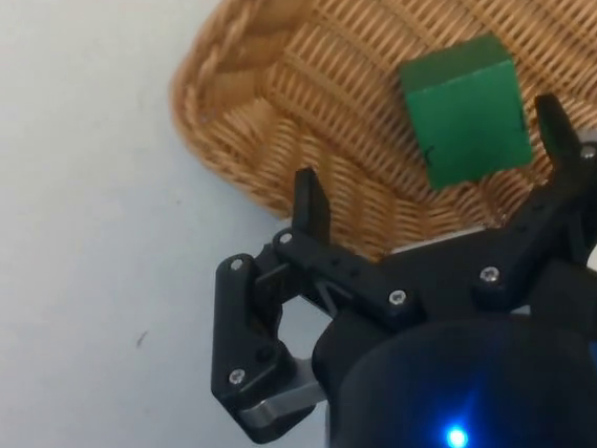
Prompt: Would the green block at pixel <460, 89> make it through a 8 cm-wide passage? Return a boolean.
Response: true

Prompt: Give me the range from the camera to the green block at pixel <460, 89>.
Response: 27.9 cm

